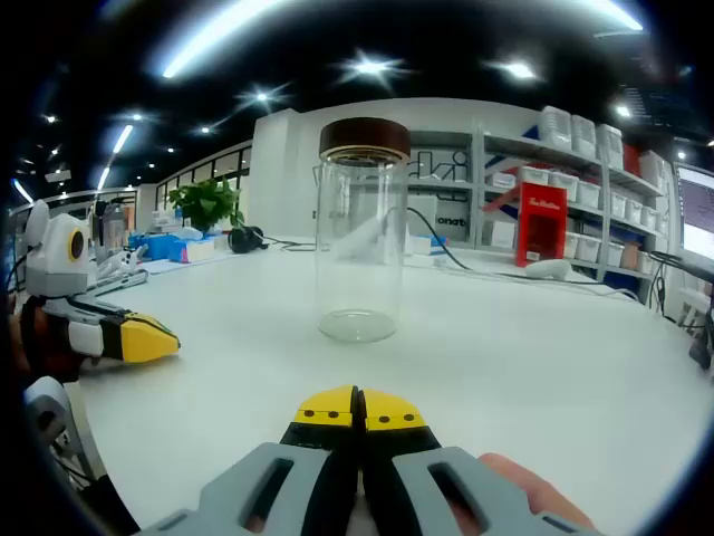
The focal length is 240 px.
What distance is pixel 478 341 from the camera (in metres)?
0.191

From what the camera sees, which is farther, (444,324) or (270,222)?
(270,222)

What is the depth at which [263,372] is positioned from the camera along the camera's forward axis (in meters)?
0.138

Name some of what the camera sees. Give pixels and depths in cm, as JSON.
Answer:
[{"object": "lidded coffee can", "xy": [360, 228], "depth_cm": 17.1}, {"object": "worktop", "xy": [536, 335], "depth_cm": 19.2}]

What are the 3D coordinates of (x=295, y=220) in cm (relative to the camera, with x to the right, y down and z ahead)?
(-101.6, -76.5, 312.3)

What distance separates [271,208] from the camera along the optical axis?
9.699 ft

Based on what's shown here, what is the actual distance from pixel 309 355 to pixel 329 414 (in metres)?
0.090

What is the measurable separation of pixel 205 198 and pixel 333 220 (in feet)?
2.731

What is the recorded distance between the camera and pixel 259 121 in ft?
9.079

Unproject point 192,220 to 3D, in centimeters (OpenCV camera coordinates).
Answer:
(-65.1, -20.4, 68.0)

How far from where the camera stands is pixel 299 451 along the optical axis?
0.183ft

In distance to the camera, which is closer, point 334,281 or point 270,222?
point 334,281

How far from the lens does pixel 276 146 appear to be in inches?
108.50

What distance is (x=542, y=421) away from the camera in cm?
8.7

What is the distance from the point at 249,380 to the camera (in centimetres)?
12.7

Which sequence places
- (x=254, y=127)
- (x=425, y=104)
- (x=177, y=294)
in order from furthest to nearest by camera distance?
(x=254, y=127) → (x=425, y=104) → (x=177, y=294)

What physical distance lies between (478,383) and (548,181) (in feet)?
7.749

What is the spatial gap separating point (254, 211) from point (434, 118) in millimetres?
2730
